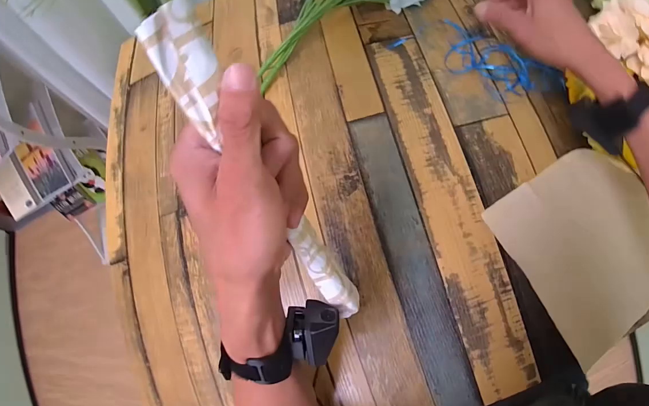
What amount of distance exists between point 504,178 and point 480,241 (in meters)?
0.092

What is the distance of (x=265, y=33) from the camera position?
567 millimetres

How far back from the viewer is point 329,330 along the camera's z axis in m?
0.268

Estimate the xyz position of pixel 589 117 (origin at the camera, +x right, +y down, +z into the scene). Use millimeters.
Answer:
(252, -85, 262)

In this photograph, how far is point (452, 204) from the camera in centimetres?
41.9

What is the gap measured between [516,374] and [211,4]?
2.768 ft

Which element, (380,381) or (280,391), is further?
(380,381)

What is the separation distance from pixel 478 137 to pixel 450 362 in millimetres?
299

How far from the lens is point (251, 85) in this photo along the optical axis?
0.165 metres

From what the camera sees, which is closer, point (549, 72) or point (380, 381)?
point (380, 381)

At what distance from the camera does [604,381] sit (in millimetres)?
777

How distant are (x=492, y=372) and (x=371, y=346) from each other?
155 mm

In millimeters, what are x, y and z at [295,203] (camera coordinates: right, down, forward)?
(-17, 0, 213)

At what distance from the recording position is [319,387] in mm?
394

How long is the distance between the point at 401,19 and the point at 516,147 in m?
0.288

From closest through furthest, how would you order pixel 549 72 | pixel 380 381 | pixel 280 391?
pixel 280 391 < pixel 380 381 < pixel 549 72

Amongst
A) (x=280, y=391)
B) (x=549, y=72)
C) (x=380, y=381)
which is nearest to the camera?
(x=280, y=391)

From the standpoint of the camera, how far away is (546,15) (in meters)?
0.238

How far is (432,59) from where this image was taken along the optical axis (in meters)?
0.485

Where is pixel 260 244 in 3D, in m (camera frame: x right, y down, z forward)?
(-0.035, 0.021, 0.184)

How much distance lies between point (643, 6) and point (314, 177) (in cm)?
50.8

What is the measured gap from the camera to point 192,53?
0.502ft
